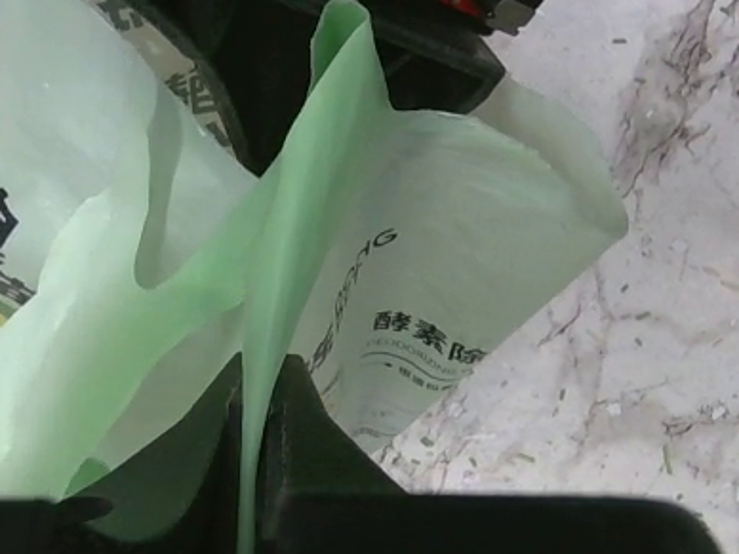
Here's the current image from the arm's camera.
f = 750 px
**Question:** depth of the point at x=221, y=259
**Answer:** 162 mm.

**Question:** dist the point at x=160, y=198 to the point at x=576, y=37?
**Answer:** 265 mm.

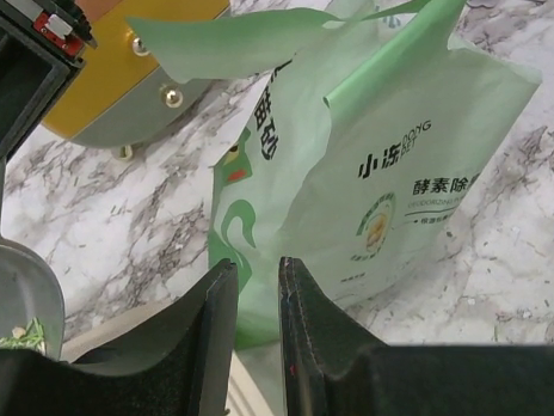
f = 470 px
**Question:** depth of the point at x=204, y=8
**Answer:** 470 mm.

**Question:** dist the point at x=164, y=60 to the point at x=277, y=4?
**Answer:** 374 mm.

